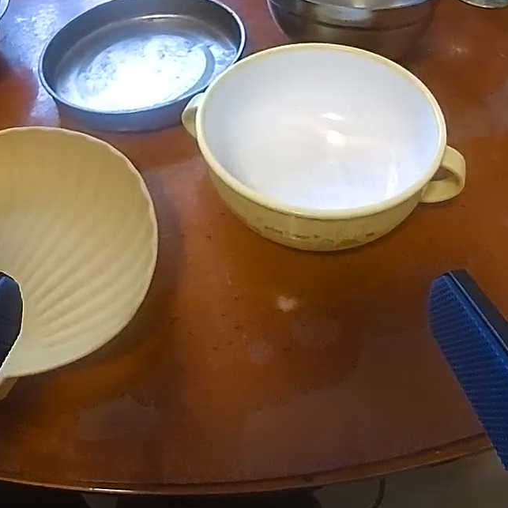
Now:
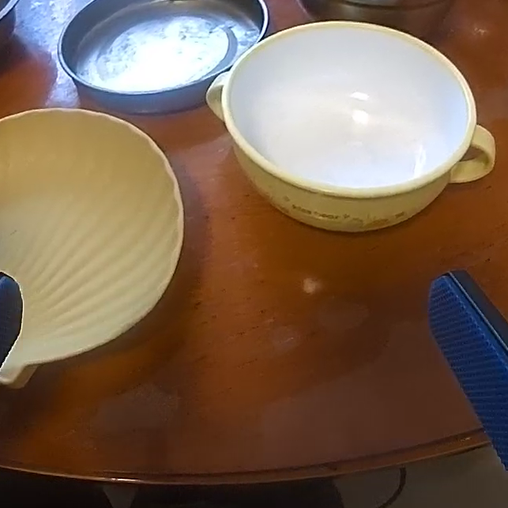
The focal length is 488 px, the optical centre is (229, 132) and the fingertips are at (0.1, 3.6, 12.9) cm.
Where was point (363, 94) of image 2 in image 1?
[337, 115]
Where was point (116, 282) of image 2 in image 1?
[96, 297]
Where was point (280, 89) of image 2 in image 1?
[255, 110]
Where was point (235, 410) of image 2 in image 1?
[213, 422]
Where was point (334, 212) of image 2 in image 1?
[305, 232]
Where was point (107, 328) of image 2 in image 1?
[86, 342]
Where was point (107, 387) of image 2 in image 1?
[88, 399]
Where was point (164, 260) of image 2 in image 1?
[141, 277]
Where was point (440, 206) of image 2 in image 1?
[411, 225]
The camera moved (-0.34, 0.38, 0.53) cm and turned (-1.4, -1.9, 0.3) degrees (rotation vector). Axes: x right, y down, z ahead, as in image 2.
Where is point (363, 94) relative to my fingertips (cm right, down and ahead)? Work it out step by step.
In image 1: (337, 115)
Lens distortion: small
Without the rotation = (337, 115) rotated by (1.4, 1.9, -0.3) degrees = (354, 102)
Disparity in x = 354 - 363 = -9 px, too small to triangulate
Depth by eye ≈ 24.8 cm
Right of the camera ≈ 7.0 cm
Down from the camera ≈ -2.0 cm
Offset = (right, down, depth) - fingertips = (7.0, -2.0, 24.8) - (0.1, 3.6, 12.9) = (6.9, -5.6, 11.9) cm
Between the fingers? no
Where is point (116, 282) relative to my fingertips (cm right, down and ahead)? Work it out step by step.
In image 1: (96, 297)
Lens distortion: too large to triangulate
Depth by eye ≈ 19.7 cm
Right of the camera ≈ -4.8 cm
Down from the camera ≈ 6.4 cm
Offset = (right, down, depth) - fingertips = (-4.8, 6.4, 19.7) - (0.1, 3.6, 12.9) = (-4.9, 2.8, 6.8) cm
Between the fingers? no
